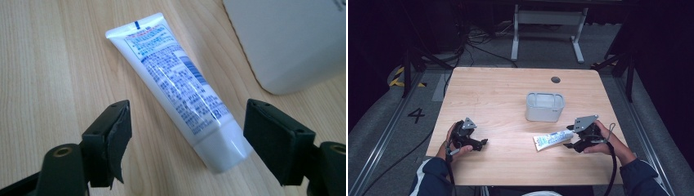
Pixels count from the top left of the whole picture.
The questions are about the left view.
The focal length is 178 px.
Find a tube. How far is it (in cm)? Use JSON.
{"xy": [179, 92], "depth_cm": 13.5}
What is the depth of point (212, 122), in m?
0.13
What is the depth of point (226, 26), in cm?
20.1
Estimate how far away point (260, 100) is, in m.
0.18
